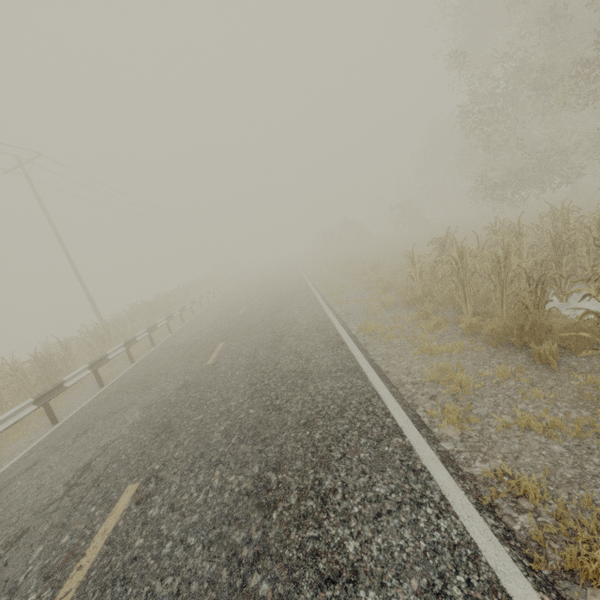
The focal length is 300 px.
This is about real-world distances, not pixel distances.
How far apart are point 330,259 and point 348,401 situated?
23104 millimetres

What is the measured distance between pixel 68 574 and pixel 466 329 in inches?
263

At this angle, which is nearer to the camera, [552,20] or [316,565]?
[316,565]

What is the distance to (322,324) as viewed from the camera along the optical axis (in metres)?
8.84

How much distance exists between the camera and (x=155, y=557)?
283cm

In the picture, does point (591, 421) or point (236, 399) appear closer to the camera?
point (591, 421)

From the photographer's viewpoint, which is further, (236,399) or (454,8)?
(454,8)

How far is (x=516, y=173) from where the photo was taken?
14.3m

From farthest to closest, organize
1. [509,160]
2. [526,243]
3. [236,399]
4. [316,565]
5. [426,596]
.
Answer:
[509,160] → [526,243] → [236,399] → [316,565] → [426,596]

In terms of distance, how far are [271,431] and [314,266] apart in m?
22.9

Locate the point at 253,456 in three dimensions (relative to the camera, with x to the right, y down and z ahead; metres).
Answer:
(-0.60, 2.02, 3.87)

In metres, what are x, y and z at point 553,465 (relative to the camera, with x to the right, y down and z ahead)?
(2.44, 1.59, 2.88)

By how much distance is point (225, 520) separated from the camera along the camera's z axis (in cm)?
302

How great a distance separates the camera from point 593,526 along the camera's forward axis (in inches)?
87.7

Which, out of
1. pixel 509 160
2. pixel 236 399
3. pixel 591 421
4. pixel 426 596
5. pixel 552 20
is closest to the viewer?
pixel 426 596

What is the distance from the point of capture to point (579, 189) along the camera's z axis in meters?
21.8

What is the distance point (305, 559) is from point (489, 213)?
31330mm

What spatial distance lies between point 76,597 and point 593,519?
4.37 meters

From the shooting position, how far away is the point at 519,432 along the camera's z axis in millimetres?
3260

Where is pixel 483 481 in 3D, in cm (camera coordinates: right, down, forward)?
(178, 176, 291)

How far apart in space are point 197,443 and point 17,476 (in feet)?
11.8

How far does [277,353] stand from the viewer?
7.34 metres

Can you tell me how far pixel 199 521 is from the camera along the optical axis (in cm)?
309
